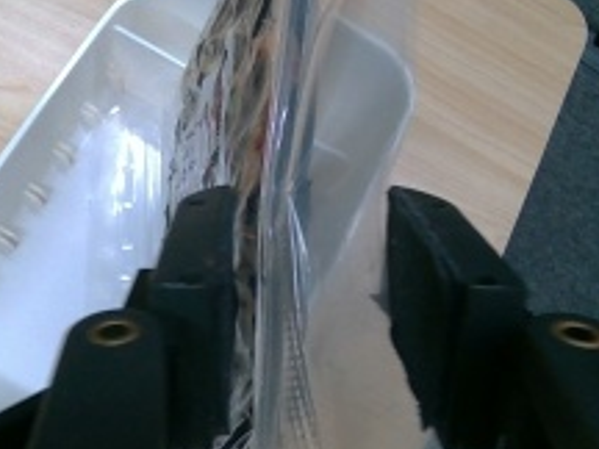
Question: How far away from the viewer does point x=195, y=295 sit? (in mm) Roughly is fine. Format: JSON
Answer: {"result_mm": 74}

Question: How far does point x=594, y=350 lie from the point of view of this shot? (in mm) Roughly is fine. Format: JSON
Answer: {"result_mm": 68}

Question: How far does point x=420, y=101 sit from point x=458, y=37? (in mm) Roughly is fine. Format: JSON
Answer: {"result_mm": 53}

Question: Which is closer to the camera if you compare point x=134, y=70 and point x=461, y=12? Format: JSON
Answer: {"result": "point x=134, y=70"}

